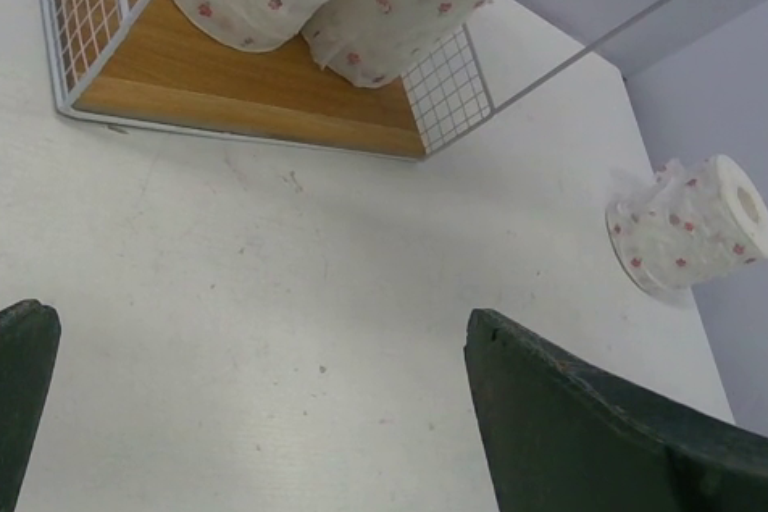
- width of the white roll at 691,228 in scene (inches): 5.7
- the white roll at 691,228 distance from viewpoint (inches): 26.2
